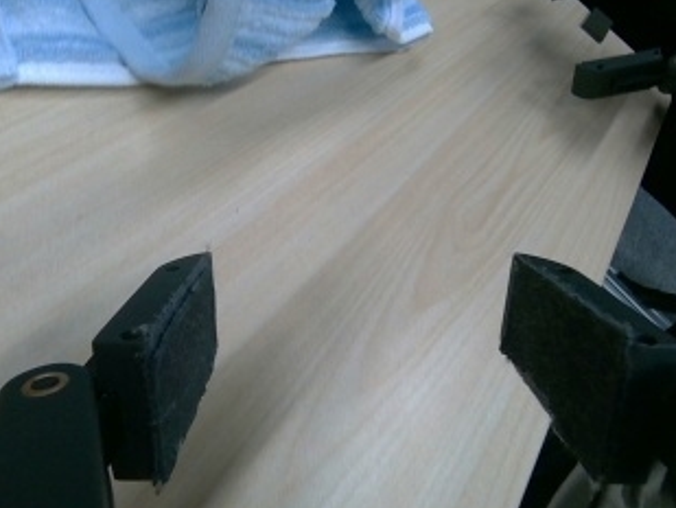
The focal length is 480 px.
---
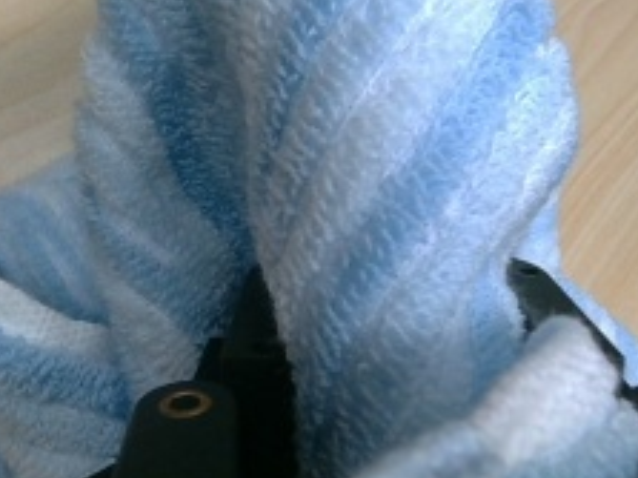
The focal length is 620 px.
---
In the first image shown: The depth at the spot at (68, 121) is 158 millimeters.
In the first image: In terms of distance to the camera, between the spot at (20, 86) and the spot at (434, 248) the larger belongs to the spot at (434, 248).
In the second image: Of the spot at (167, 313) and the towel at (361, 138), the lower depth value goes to the towel at (361, 138).
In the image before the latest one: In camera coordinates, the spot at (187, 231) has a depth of 160 millimeters.
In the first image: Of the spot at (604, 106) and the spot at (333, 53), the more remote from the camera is the spot at (604, 106).
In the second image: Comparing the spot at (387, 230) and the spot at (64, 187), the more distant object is the spot at (64, 187).
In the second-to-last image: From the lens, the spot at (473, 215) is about 227 millimeters away.
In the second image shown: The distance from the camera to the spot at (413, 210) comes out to 73 millimeters.
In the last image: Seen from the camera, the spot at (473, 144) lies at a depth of 76 millimeters.
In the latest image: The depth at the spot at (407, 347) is 71 millimeters.
